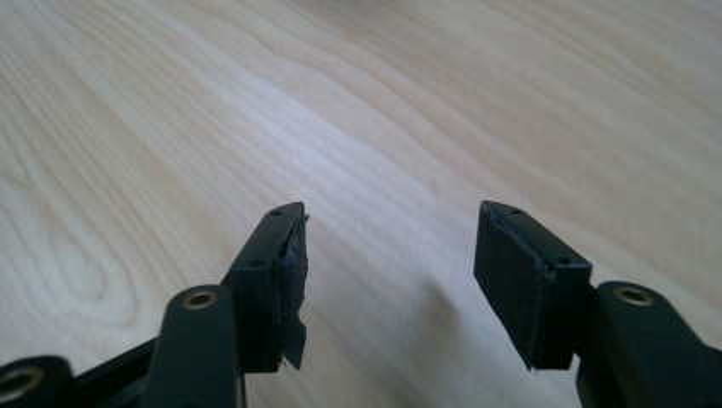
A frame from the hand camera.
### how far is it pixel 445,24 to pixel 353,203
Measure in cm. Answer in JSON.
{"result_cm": 11.5}

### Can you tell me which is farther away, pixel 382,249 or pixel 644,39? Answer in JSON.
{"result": "pixel 644,39"}

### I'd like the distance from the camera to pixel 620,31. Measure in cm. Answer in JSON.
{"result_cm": 19.5}

